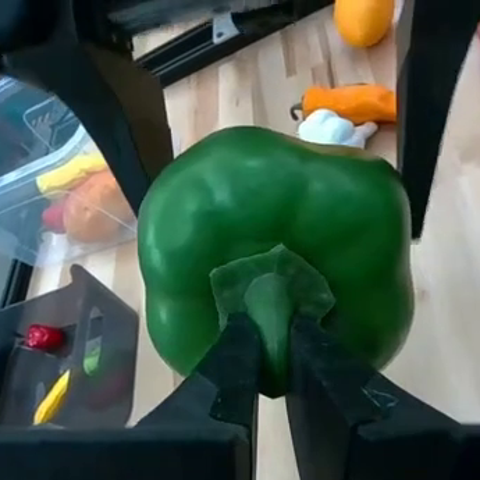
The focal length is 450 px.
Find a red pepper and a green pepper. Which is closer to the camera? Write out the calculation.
Red pepper: at (46, 338), depth ≈ 45.7 cm
Green pepper: at (274, 217), depth ≈ 11.1 cm
Comparison: 11.1 < 45.7
Closer: green pepper
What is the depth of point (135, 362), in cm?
41.4
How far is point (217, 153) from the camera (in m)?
0.116
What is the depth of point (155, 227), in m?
0.116
